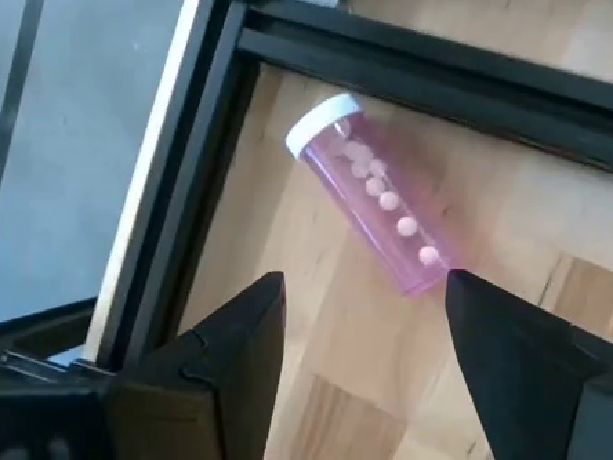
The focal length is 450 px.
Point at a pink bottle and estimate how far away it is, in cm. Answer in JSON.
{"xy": [373, 212], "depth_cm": 14.9}
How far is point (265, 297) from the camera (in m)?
0.088
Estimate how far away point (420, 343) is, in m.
0.153
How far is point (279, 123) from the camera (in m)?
0.167
